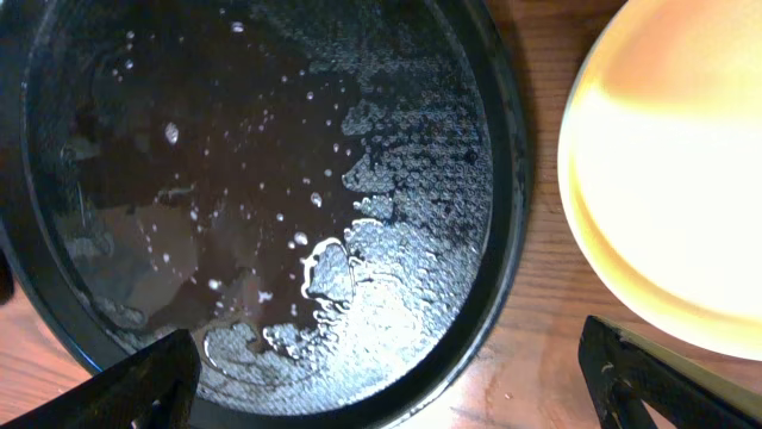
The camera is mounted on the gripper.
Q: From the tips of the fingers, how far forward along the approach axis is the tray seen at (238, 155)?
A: 15.7 centimeters
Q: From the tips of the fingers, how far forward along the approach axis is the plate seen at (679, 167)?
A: 10.5 centimeters
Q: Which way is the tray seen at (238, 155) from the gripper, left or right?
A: left
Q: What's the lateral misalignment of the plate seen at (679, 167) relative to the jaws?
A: 14.4 centimeters to the right
